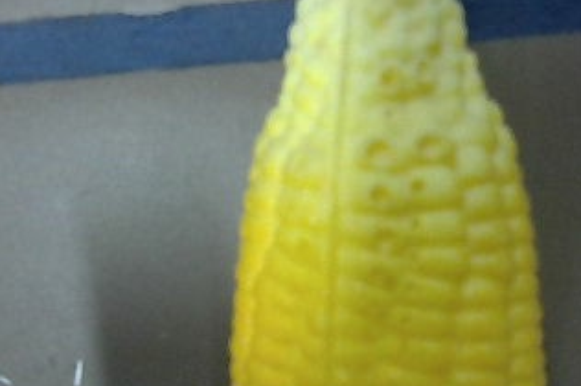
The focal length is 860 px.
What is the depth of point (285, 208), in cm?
11.5
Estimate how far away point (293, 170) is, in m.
0.114
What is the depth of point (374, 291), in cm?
11.0
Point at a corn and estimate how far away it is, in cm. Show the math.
Pixel: (394, 339)
Opposite edges: (239, 249), (535, 249)
Size in the image = 535 - 239 = 296 px
True size ≈ 4.1 cm
Distance = focal length × true size / size in the image = 860 × 4.1 / 296 = 11.9 cm
